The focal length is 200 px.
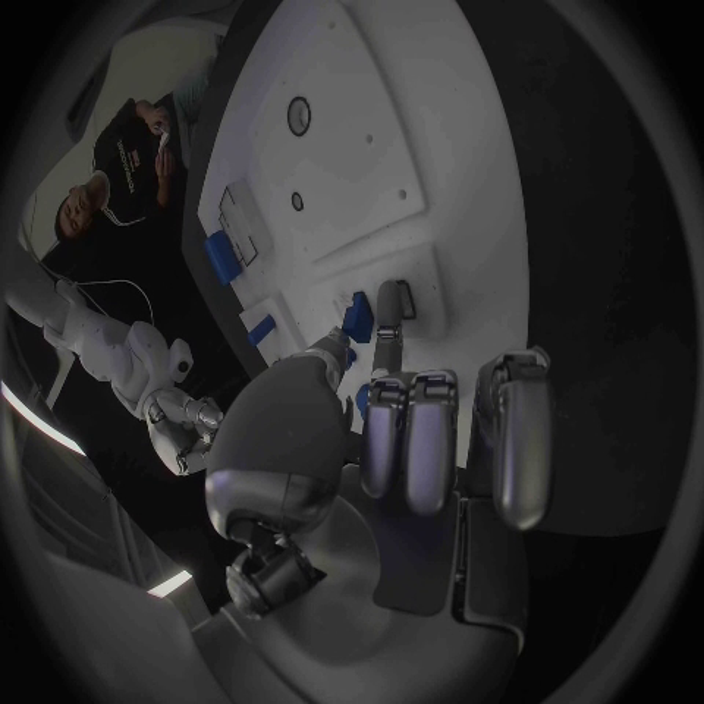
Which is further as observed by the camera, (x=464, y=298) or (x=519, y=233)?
(x=464, y=298)

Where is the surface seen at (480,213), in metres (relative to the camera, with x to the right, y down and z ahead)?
(0.064, -0.056, 0.080)

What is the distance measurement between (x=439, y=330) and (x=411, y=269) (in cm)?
3.7

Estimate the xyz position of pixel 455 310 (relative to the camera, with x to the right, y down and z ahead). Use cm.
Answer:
(6.4, -2.1, 11.7)

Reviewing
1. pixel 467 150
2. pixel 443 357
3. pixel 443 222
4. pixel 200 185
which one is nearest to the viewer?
pixel 467 150

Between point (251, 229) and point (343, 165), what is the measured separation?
4.53 inches

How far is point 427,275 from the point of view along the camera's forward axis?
0.355 feet

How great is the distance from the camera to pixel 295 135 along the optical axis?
0.10 m

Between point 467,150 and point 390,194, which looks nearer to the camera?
point 467,150

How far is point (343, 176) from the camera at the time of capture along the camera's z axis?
0.335 ft

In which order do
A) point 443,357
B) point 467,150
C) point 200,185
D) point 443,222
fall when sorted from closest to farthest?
point 467,150, point 443,222, point 443,357, point 200,185

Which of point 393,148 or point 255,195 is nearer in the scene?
point 393,148

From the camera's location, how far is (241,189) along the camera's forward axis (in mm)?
152

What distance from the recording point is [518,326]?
96mm

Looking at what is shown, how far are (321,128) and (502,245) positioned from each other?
115 millimetres

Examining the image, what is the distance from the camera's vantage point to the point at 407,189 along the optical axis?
0.292ft

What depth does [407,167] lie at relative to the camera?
0.08m

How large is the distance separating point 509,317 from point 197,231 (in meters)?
0.48

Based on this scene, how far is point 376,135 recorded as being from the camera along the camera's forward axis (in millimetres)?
80

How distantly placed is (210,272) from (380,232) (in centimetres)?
40.9

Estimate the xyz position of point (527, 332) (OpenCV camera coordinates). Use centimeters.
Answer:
(10.5, -0.9, 9.4)

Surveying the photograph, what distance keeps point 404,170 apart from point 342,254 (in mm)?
71

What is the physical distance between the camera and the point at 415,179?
0.274 ft
